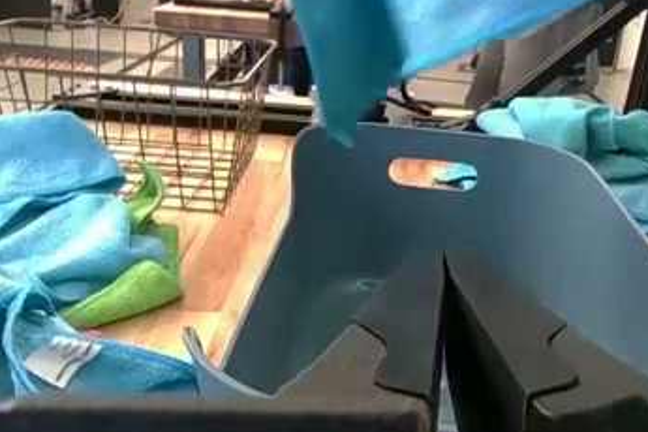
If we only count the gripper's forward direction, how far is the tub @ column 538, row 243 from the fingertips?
The tub @ column 538, row 243 is 10.9 inches ahead.
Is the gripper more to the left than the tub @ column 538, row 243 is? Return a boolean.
True
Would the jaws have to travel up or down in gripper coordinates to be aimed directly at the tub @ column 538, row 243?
The gripper should go down.
